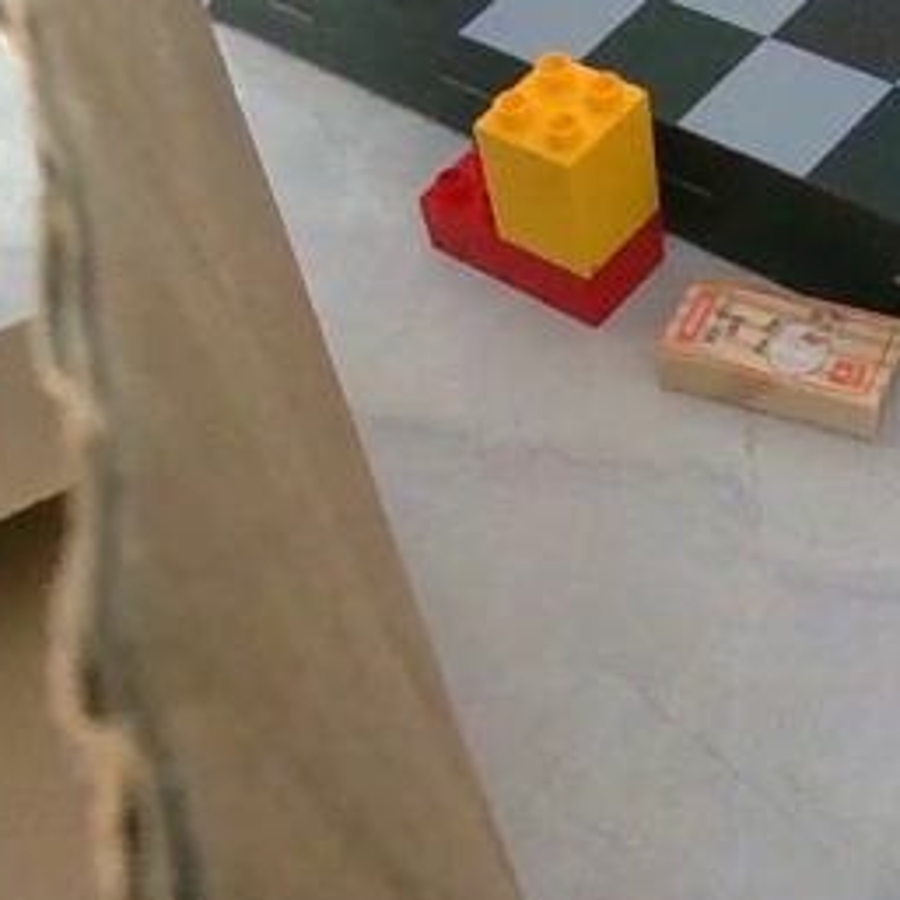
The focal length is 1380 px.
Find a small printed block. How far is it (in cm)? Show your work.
Location: (807, 362)
Edge pixels: (666, 327), (894, 381)
Apparent size = sqrt((894 - 666)**2 + (381 - 327)**2) = 234 px
Actual size ~ 6.0 cm
Distance from the camera = focal length * actual size / apparent size = 1380 * 6.0 / 234 = 35.4 cm
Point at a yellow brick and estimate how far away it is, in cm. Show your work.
Location: (565, 141)
Edge pixels: (502, 231), (641, 92)
Apparent size = sqrt((641 - 502)**2 + (231 - 92)**2) = 197 px
Actual size ~ 5.2 cm
Distance from the camera = focal length * actual size / apparent size = 1380 * 5.2 / 197 = 36.4 cm
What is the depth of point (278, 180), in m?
0.44
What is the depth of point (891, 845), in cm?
29.1
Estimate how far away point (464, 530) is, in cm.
35.4
